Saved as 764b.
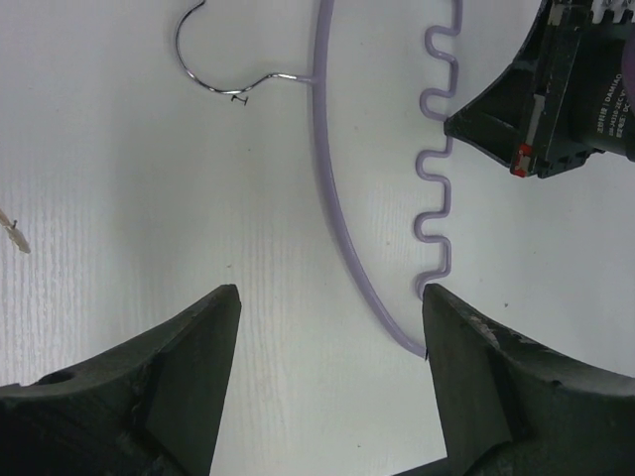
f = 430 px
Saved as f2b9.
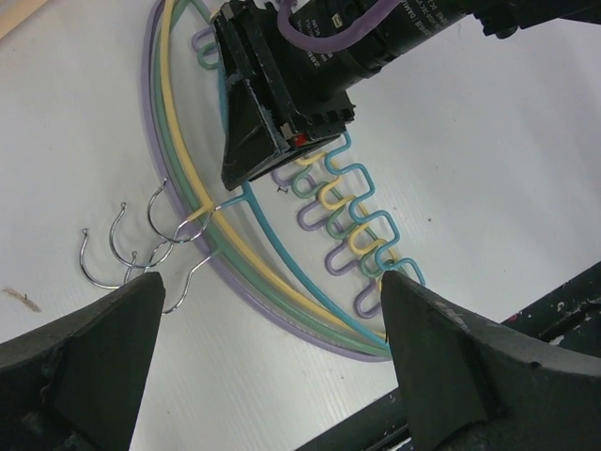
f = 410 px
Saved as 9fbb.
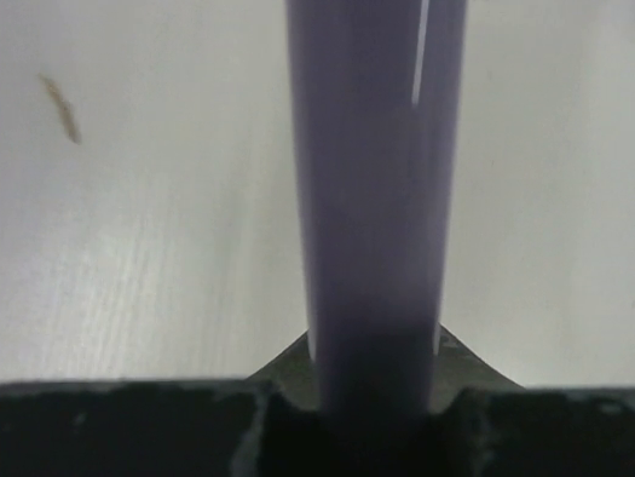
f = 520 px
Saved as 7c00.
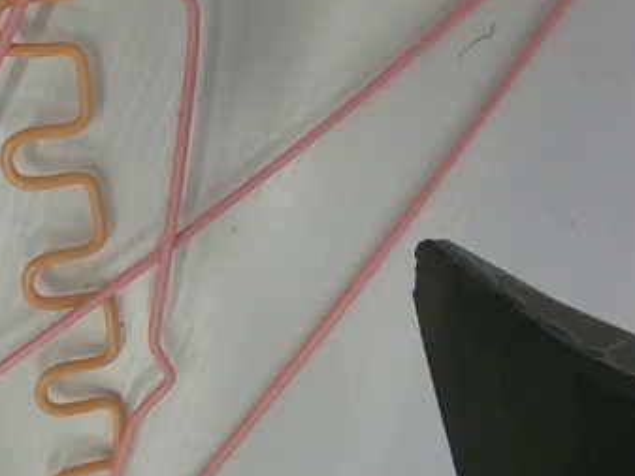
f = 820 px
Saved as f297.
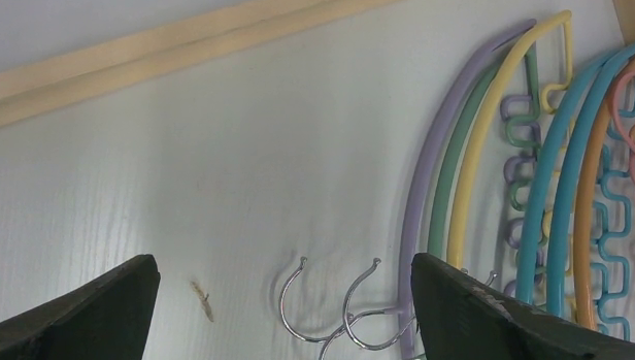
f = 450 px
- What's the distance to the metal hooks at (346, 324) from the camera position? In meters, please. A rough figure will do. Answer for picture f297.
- Estimated at 0.30 m.
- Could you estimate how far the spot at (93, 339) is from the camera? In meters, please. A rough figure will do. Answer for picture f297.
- Estimated at 0.09 m.
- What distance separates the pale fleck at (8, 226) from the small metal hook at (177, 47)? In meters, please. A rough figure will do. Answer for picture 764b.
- Straight line: 0.13 m.
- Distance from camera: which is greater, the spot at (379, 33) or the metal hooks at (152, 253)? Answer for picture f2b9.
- Probably the metal hooks at (152, 253).
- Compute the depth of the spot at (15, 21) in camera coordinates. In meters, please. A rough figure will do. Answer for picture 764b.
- About 0.21 m.
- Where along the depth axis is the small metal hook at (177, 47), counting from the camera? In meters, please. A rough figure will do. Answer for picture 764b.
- It's about 0.25 m away.
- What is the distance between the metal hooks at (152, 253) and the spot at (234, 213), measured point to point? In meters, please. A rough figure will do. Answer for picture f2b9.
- Straight line: 0.08 m.
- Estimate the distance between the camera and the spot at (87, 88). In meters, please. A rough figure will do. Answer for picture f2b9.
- 0.33 m, roughly.
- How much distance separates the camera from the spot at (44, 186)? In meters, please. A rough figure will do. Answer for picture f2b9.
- Close to 0.30 m.
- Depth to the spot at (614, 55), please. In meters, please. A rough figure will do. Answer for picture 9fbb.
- Somewhere near 0.29 m.
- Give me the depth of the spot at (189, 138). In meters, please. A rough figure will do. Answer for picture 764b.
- 0.25 m, roughly.
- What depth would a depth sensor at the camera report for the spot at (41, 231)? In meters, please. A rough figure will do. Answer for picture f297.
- 0.25 m from the camera.
